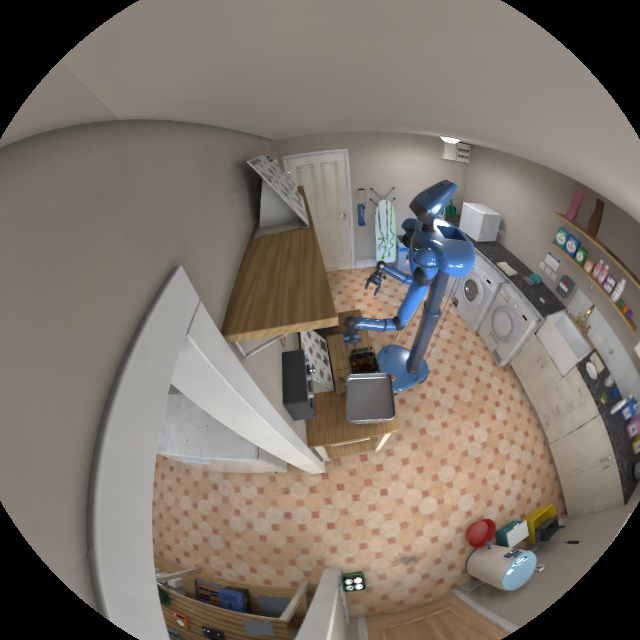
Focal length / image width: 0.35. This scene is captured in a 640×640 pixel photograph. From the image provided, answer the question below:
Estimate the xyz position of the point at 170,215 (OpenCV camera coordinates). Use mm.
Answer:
(-227, -159, 257)

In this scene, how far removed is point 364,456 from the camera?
5.783ft

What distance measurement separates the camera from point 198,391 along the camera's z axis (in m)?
0.381

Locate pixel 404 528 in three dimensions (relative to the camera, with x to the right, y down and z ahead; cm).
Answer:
(72.8, 179.6, 120.3)

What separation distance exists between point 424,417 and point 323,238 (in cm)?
288.0

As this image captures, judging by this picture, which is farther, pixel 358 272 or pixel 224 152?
pixel 358 272

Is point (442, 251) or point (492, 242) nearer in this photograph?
point (442, 251)

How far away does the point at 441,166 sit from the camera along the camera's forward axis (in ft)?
8.309

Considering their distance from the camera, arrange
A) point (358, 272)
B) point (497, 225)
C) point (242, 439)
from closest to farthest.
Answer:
point (242, 439)
point (497, 225)
point (358, 272)

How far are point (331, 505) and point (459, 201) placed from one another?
4.640 metres

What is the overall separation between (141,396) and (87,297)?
10.7cm

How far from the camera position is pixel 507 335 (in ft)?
6.175

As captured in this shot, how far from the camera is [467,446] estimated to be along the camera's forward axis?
160.4 centimetres

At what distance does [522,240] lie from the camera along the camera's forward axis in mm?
1917

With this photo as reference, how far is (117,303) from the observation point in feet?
0.513

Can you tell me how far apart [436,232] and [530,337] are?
187.3cm

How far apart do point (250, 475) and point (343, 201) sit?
3637mm

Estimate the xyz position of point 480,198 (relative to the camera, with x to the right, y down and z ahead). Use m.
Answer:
(2.528, -1.914, 2.472)

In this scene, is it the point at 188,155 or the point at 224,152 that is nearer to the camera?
the point at 188,155

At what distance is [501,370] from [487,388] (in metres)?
0.382

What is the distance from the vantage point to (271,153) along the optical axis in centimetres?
165.5

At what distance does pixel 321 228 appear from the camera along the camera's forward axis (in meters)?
3.235

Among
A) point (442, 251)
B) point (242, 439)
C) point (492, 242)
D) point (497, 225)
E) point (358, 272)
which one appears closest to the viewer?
point (442, 251)
